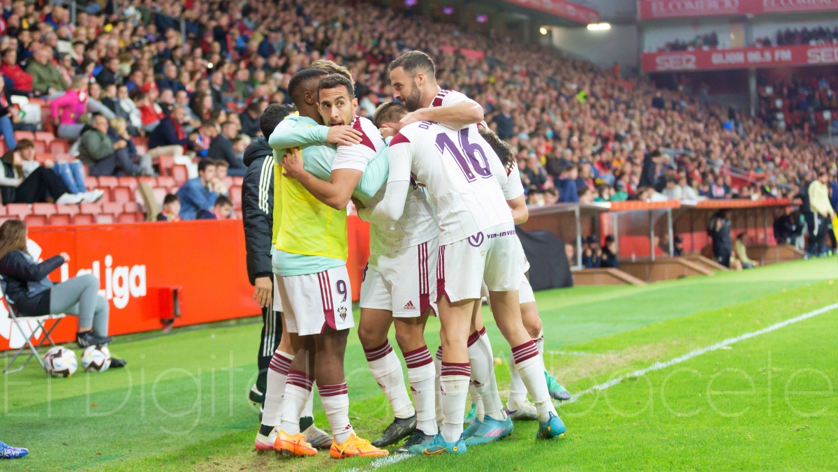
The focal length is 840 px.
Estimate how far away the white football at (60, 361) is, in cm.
764.1
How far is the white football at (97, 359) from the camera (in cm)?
784.4
